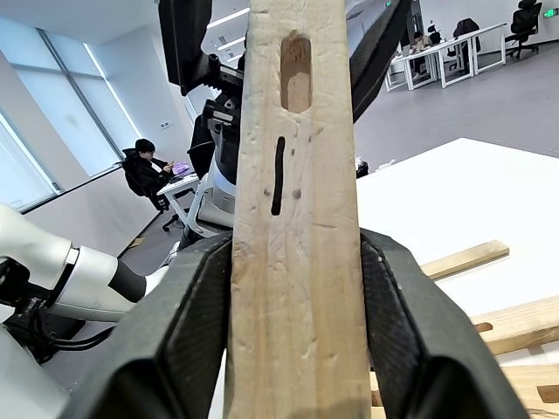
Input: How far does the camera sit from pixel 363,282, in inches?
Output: It's about 3 in away.
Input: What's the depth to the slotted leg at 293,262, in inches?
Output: The depth is 3 in.
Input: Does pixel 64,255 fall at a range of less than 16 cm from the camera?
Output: no
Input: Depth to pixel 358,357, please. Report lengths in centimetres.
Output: The camera is 7 cm from pixel 358,357.
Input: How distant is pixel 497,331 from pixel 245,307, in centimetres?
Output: I'd say 29 cm.
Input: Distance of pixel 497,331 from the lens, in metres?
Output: Looks like 0.25 m.
